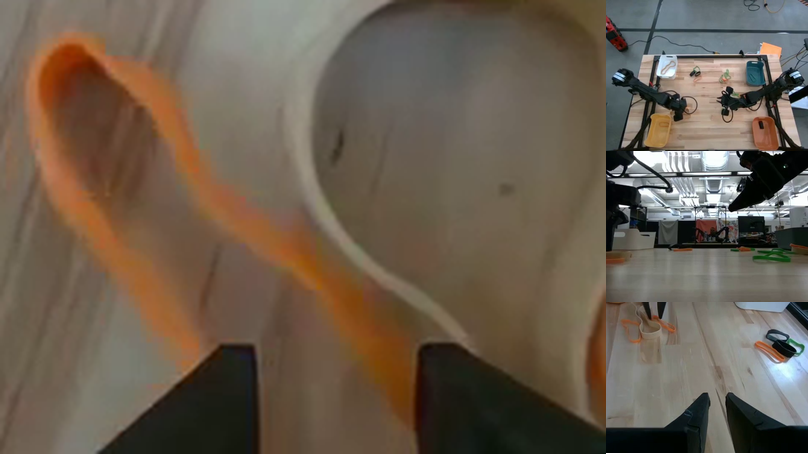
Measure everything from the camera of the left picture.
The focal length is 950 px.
Relative to the camera, the surface at (27,258) sits at a depth of 11.6 centimetres.
Looking through the camera, the surface at (1,154) is about 11.5 centimetres away.
The scene depth at the surface at (586,296) is 12.0 centimetres.
From the lens, the surface at (525,267) is about 12.5 centimetres away.
The camera sees the surface at (522,16) at a depth of 12.2 centimetres.
Looking through the camera, the surface at (429,382) is about 10.0 centimetres away.
The distance from the surface at (27,258) to the surface at (170,162) is 2.1 centimetres.
